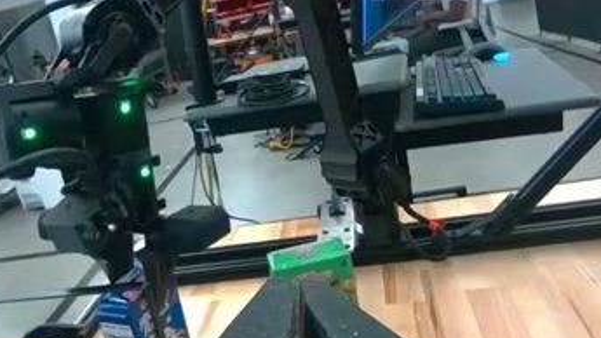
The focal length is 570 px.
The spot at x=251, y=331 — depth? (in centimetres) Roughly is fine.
I'd estimate 8 cm.
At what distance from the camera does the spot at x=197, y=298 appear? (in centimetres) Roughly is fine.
Roughly 72 cm.
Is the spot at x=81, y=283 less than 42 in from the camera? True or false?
false
